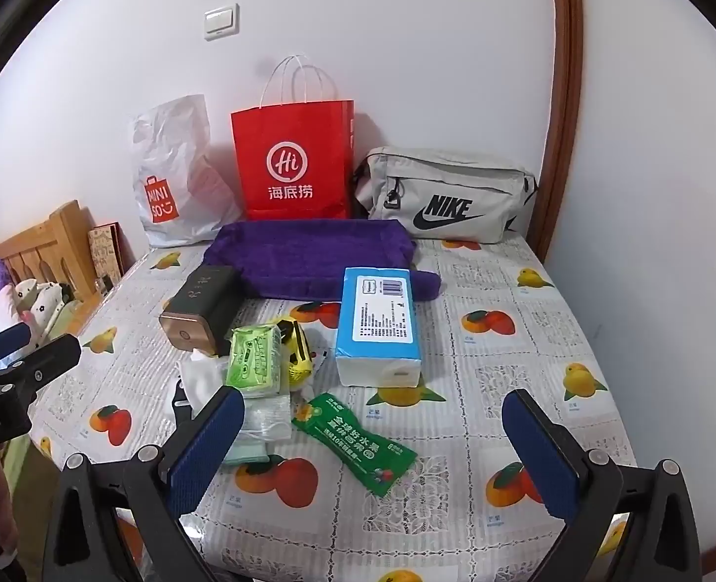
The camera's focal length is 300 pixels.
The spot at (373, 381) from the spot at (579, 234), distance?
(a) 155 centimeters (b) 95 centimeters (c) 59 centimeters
(c)
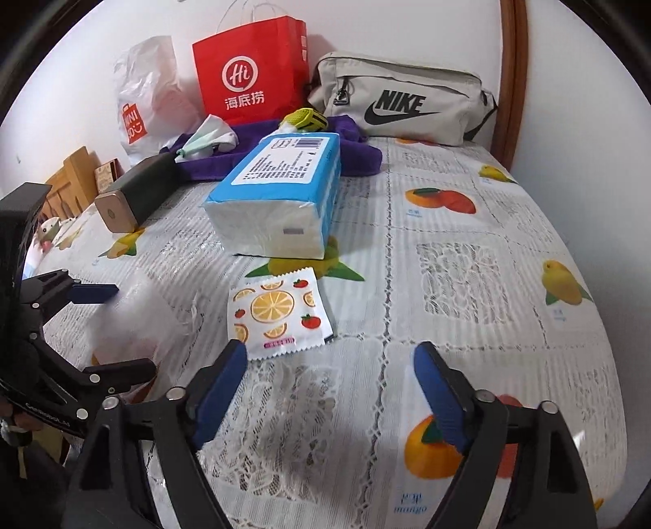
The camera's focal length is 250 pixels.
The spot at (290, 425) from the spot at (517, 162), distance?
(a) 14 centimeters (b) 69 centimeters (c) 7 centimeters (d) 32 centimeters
(b)
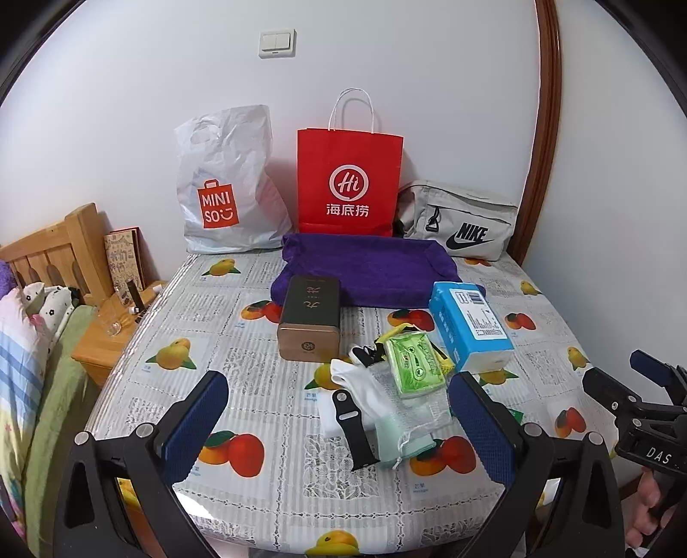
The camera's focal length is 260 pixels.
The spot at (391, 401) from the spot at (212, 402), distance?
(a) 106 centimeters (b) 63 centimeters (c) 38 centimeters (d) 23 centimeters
(d)
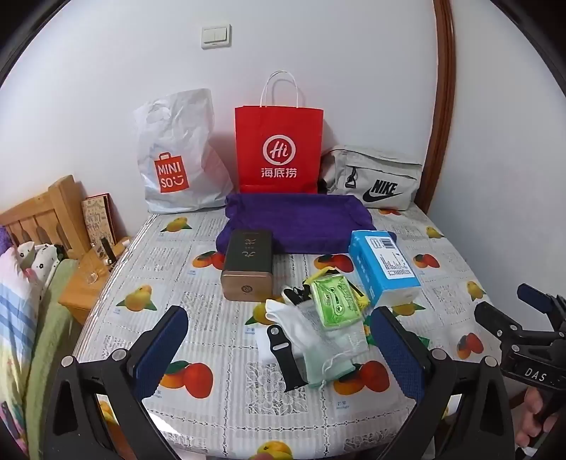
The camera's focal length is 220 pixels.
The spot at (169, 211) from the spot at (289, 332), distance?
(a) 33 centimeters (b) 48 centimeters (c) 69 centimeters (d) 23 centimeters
(b)
